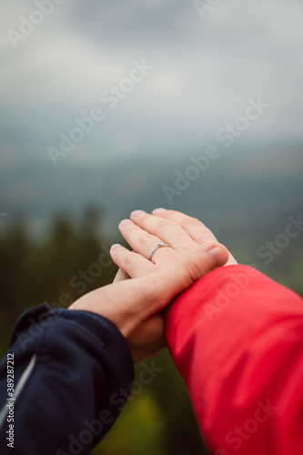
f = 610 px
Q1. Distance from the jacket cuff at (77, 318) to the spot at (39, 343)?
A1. 5.5 cm.

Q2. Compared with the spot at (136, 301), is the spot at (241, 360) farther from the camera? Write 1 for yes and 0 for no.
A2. 0

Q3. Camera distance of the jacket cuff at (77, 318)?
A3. 68.9 cm.

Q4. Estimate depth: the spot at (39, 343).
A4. 65.4 cm.

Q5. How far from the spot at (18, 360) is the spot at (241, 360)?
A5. 23.9 cm.

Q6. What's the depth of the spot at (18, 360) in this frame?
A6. 65.6 cm.

